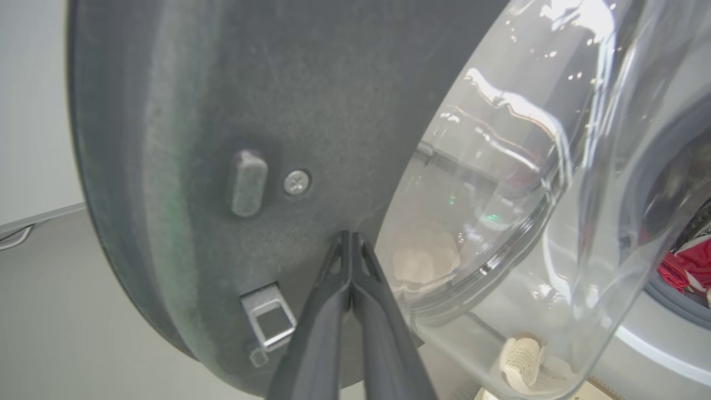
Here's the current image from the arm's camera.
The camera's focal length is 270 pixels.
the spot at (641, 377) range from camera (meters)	0.382
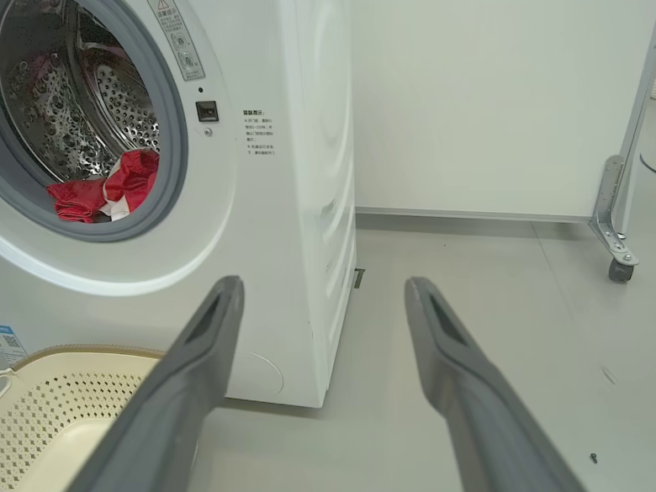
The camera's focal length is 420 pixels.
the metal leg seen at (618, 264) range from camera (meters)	0.888
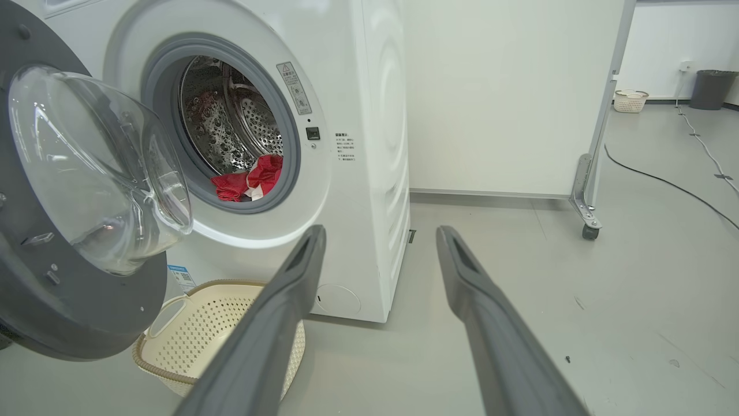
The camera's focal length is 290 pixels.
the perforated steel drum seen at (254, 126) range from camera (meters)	0.814
